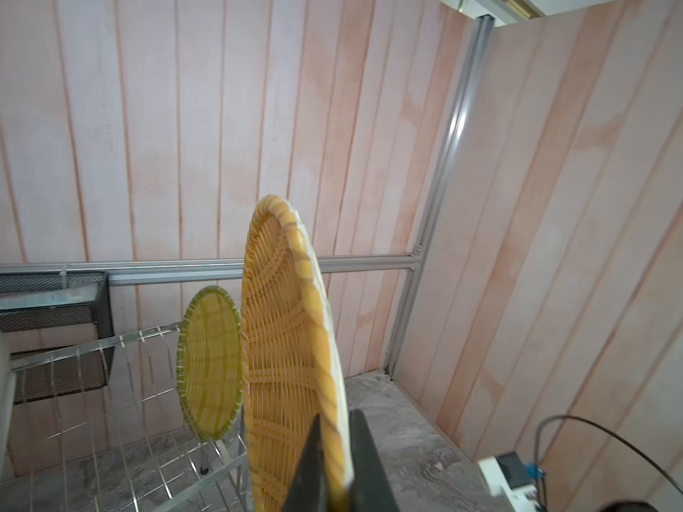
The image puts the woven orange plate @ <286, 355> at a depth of 15.2 centimetres.
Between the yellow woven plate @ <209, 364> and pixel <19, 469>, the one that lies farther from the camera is pixel <19, 469>.
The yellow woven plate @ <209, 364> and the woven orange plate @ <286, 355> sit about 28.8 centimetres from each other.
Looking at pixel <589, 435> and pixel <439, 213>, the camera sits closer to pixel <589, 435>.
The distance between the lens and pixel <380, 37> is 61.5 centimetres.
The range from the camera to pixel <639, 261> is 49.7 centimetres.
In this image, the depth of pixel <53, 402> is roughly 51.5 centimetres.
